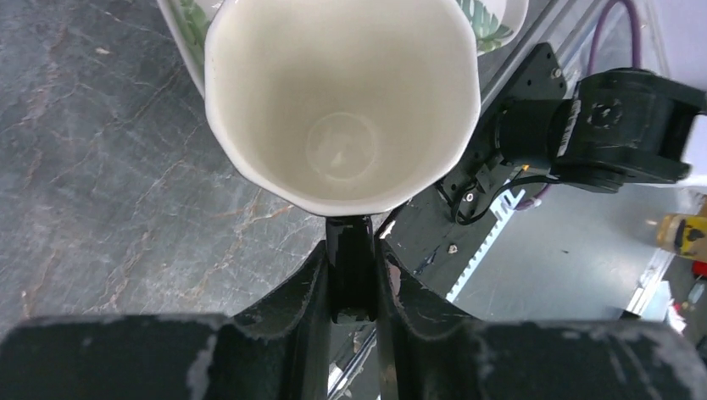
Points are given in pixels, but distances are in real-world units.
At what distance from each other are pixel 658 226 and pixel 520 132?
1.602 ft

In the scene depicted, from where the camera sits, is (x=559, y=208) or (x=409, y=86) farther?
(x=559, y=208)

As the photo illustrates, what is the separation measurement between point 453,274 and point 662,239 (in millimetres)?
491

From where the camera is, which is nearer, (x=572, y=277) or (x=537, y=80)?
(x=537, y=80)

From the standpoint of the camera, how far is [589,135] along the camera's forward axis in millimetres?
258

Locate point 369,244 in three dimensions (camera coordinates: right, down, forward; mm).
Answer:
(5, 14, 117)

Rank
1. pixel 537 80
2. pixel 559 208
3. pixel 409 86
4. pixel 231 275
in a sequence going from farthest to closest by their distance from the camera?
pixel 559 208 > pixel 537 80 > pixel 231 275 > pixel 409 86

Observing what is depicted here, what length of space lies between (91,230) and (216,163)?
81 mm

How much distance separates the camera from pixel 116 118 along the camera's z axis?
0.691 feet

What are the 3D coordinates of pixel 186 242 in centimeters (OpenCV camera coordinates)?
(-11.1, 2.8, 24.3)

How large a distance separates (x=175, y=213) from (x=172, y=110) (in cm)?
6.5

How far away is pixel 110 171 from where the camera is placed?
214mm

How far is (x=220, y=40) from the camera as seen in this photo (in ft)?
0.307

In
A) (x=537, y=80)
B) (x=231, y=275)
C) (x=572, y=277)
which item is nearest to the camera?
(x=231, y=275)

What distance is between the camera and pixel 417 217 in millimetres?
338

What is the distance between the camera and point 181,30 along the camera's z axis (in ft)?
0.687

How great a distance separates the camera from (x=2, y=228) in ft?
0.641

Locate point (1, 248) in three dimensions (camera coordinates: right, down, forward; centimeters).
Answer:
(-18.8, 2.6, 19.7)

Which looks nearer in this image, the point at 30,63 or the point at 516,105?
the point at 30,63

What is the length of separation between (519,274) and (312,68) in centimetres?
40.2

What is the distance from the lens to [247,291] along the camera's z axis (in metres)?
0.271

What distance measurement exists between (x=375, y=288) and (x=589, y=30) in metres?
0.474

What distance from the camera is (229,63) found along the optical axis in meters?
0.098
